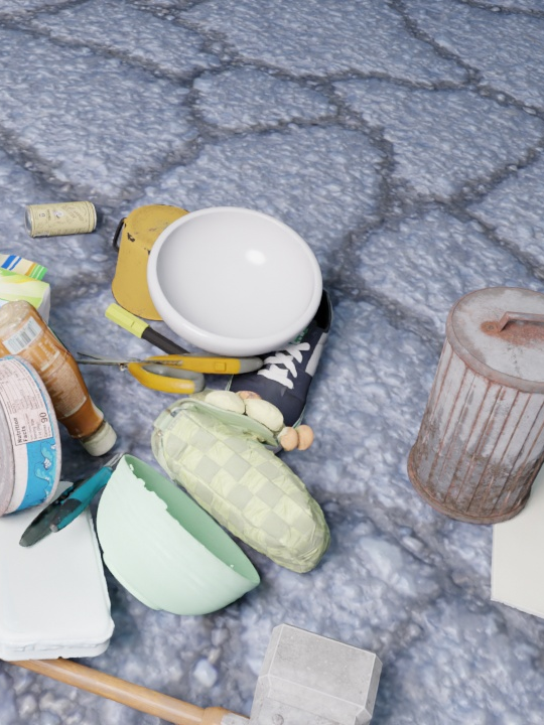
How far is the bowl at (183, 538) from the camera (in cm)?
75.8
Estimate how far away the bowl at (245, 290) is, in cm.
94.6
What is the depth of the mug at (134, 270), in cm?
104.5
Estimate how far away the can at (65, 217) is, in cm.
111.3
